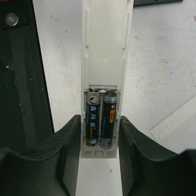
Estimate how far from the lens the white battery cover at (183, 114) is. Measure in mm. 369 millimetres
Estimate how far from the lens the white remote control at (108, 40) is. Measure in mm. 107 millimetres
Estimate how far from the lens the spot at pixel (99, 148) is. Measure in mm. 137 millimetres
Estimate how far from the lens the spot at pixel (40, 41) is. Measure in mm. 404 millimetres
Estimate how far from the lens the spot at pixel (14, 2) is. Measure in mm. 403 millimetres
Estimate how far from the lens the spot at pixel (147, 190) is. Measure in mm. 62 millimetres
